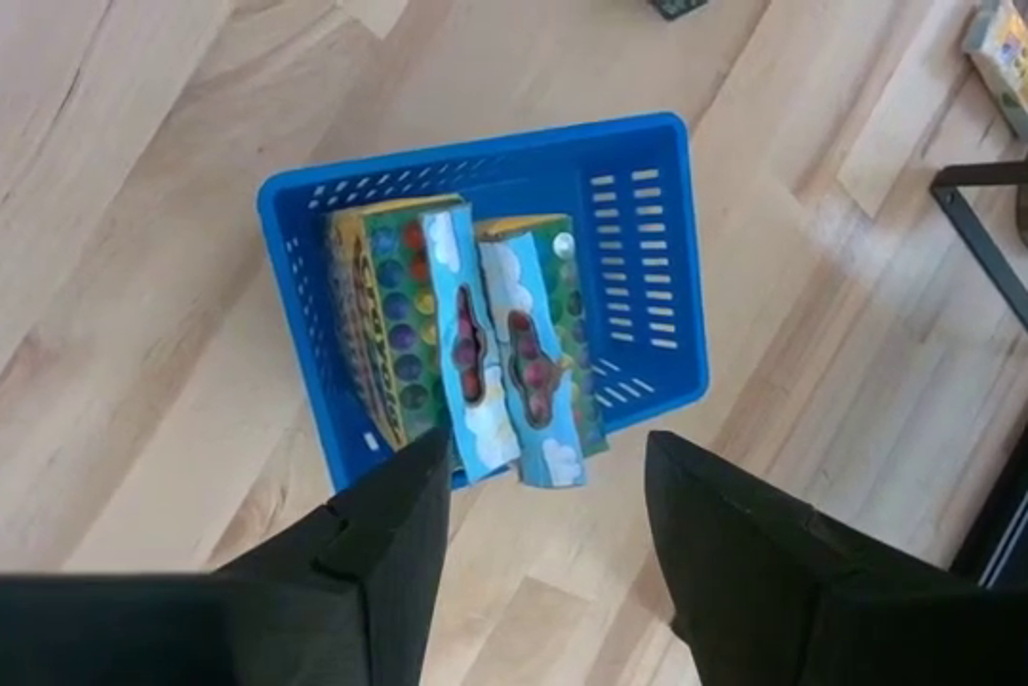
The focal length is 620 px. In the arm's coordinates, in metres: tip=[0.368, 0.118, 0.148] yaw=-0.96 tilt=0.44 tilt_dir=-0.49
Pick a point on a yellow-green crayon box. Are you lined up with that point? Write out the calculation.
Yellow-green crayon box: at (377, 241)
Where the gripper would land: (462, 387)
Error right in the picture ≈ -0.019 m
Error up in the picture ≈ 0.037 m
Picture right, in the arm's axes = (cos(yaw), sin(yaw)) = (cos(-0.96), sin(-0.96)) = (0.574, -0.819)
Picture up, in the arm's axes = (-sin(yaw), cos(yaw)) = (0.819, 0.574)
Move = error right × picture right + error up × picture up = -0.019 × (0.574, -0.819) + 0.037 × (0.819, 0.574) = (0.019, 0.037) m
Target = tip + move = (0.368, 0.118) + (0.019, 0.037) = (0.387, 0.155) m
Length of the move = √(0.019² + 0.037²) = 0.042 m
Lined up (within 0.02 m)? 0.042 ≥ 0.02, so no
